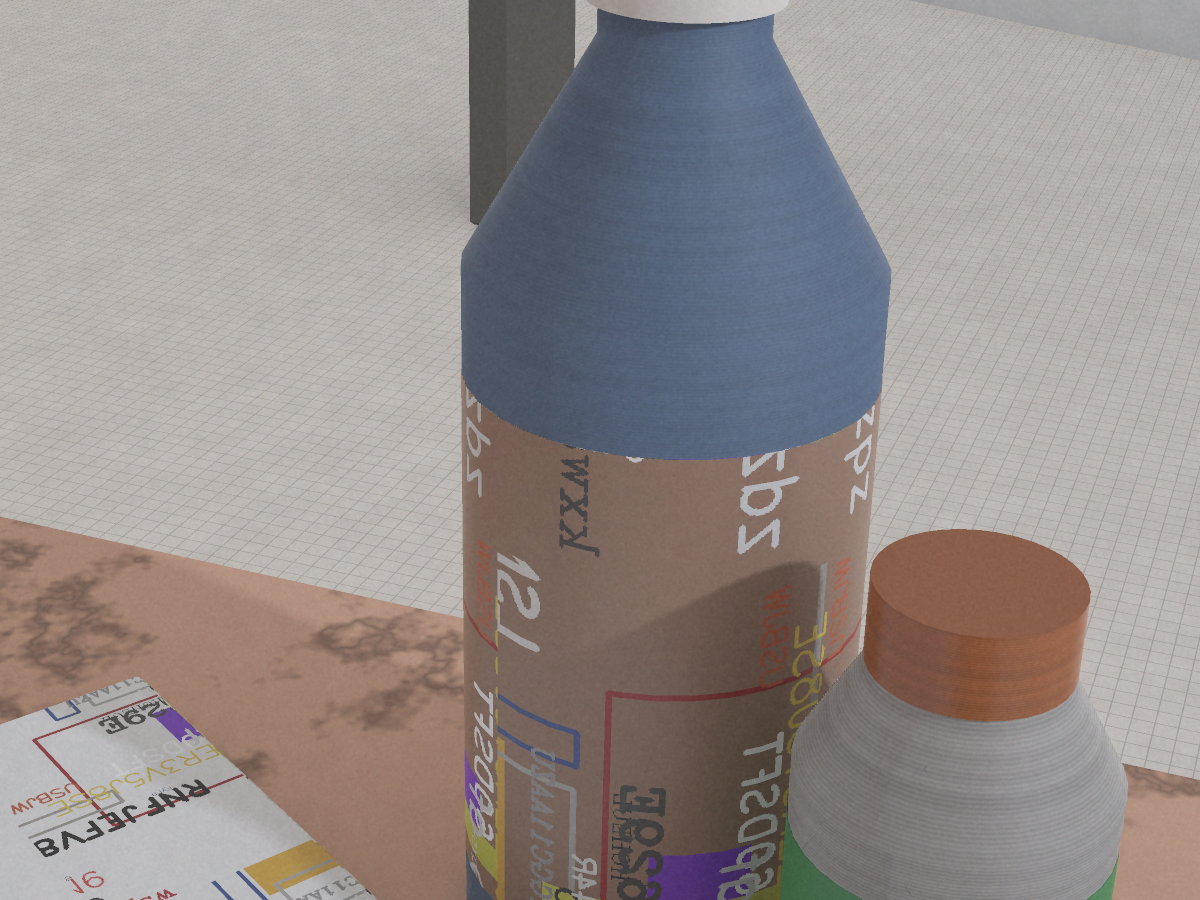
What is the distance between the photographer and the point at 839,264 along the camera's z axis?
30.3 centimetres

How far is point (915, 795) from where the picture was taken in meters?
0.279

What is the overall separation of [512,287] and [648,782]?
8.2cm

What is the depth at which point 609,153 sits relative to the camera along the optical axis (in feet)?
0.972

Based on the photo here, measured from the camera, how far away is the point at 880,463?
86.06 inches

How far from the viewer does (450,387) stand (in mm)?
2335

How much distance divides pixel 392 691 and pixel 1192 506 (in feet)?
5.893

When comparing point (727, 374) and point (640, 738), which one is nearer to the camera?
point (727, 374)

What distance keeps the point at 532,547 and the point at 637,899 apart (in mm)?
63

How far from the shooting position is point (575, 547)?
1.017 feet

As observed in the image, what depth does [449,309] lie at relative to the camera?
2540mm

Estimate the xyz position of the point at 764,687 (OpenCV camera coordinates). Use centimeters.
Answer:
(2.5, 3.7, 32.1)

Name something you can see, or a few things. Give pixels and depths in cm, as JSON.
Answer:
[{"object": "bottle", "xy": [959, 738], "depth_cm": 27.8}]

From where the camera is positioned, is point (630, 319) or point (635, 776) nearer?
point (630, 319)

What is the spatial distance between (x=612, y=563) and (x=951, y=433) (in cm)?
198.4

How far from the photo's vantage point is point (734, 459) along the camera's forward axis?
0.987 feet

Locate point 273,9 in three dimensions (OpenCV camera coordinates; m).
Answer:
(-0.600, -0.809, 3.809)

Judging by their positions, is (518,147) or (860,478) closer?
(860,478)
